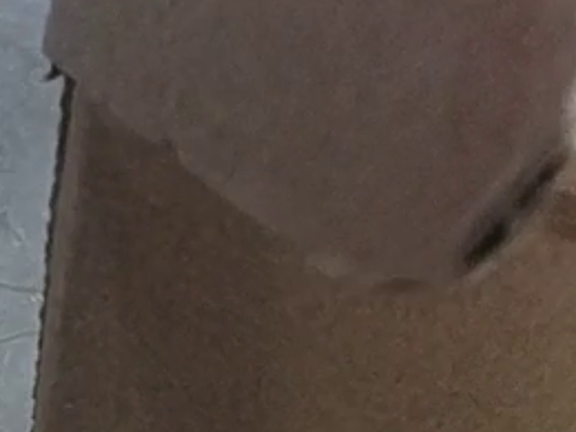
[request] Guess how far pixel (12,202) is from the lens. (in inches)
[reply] 18.6in
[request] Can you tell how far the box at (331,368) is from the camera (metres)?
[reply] 0.069m
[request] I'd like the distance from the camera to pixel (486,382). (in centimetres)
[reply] 6.9cm
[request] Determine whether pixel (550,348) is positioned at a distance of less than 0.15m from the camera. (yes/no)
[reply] yes
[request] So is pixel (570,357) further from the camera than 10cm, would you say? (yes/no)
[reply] no
